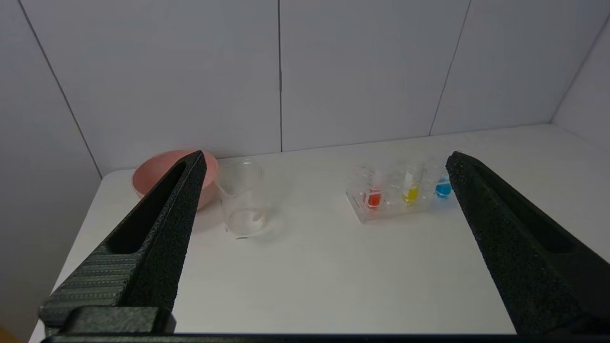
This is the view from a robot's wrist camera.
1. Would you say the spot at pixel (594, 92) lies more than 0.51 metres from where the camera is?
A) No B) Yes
B
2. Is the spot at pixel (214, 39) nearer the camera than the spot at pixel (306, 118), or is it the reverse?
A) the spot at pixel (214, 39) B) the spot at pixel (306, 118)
A
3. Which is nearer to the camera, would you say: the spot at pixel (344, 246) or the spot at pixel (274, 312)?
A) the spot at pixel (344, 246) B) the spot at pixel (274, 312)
B
